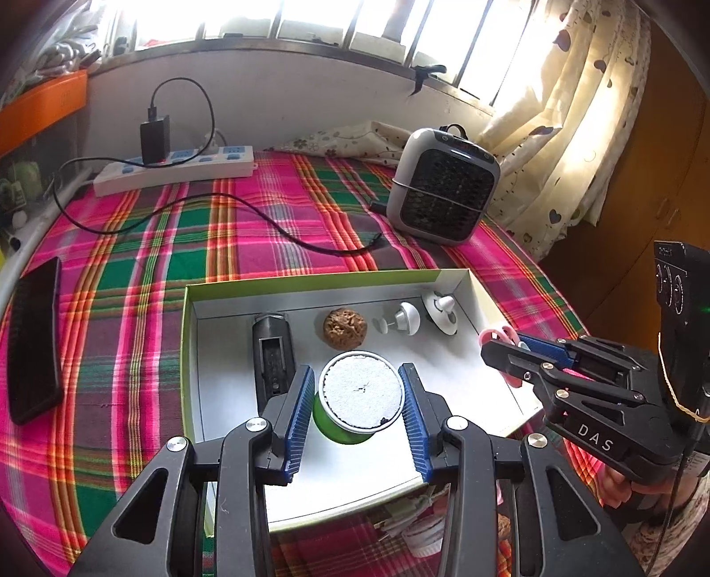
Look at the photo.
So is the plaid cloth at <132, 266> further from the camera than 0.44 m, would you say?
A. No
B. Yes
A
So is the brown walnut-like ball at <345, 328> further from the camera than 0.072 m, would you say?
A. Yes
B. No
A
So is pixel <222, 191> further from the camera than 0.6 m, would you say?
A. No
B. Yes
A
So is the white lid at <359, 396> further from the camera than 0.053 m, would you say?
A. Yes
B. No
A
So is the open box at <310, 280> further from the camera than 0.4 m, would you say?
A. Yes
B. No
B
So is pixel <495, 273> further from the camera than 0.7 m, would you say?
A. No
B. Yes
A
